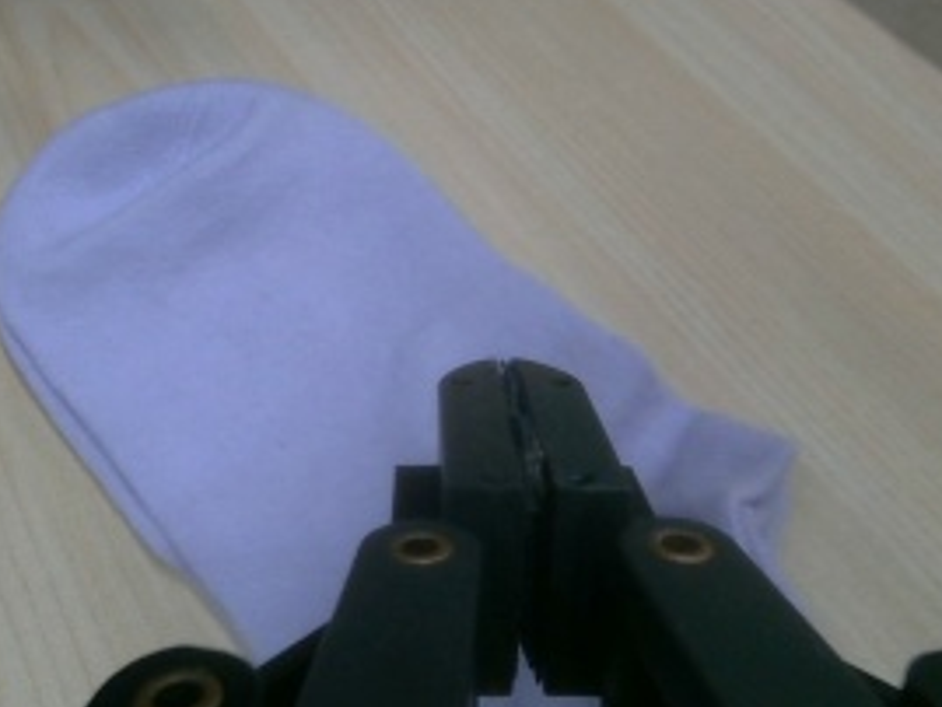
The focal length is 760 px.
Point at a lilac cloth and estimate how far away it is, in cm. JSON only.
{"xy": [250, 288], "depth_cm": 15.5}
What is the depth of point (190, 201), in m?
0.165
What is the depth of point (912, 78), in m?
0.185
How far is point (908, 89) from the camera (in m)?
0.184
